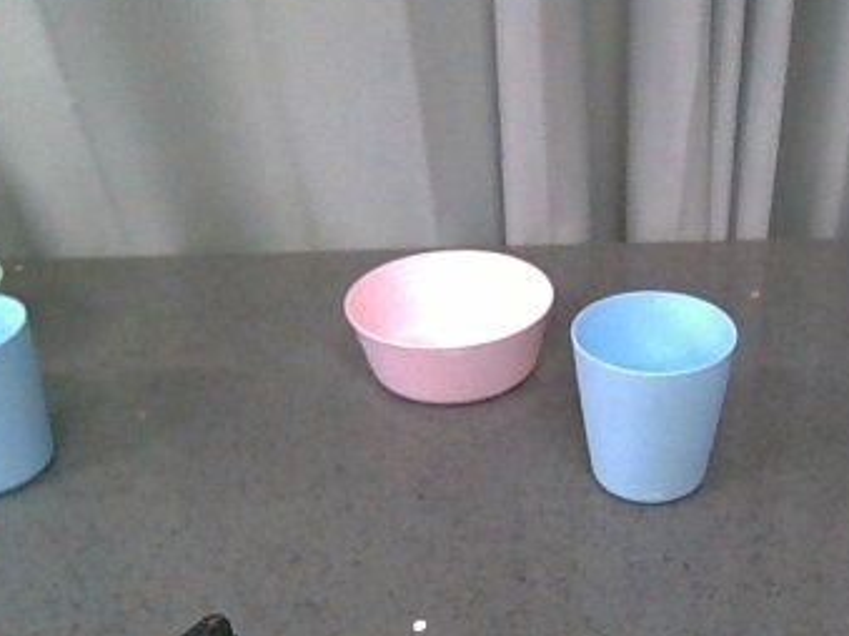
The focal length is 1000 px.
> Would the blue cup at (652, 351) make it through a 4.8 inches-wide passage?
yes
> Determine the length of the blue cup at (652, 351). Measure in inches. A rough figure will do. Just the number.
4
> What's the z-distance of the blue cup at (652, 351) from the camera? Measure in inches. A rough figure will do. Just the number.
20
